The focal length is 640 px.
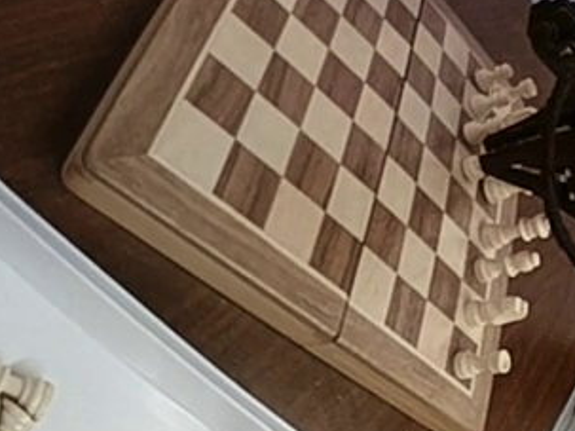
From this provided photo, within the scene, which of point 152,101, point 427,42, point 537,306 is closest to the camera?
point 152,101

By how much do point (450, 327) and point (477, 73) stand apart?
20.2 cm

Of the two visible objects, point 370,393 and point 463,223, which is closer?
point 370,393

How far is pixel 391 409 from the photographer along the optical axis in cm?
35.0

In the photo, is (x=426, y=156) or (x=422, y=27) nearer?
(x=426, y=156)

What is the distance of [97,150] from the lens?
0.768ft

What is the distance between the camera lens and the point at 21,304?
220 millimetres

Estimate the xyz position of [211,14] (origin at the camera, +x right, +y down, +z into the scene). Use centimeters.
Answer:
(-3.5, -9.5, 29.2)

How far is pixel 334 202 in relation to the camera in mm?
317

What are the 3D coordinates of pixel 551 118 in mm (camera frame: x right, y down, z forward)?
(153, -58, 349)

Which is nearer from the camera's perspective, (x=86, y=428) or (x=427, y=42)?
(x=86, y=428)

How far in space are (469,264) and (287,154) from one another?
0.515 ft

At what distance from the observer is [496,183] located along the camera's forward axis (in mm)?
420

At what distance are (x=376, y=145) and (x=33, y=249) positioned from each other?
0.21 metres

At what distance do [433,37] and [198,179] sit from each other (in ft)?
0.80

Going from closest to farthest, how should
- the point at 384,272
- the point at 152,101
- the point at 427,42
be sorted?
1. the point at 152,101
2. the point at 384,272
3. the point at 427,42

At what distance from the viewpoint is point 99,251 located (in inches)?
9.93

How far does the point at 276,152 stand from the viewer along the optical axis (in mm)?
298

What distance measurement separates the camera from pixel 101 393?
234 millimetres

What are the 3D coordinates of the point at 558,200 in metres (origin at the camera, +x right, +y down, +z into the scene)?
(0.165, -0.011, 0.366)

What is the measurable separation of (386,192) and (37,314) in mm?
198

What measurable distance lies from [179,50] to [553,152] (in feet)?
0.69

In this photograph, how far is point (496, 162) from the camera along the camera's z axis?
1.250 ft
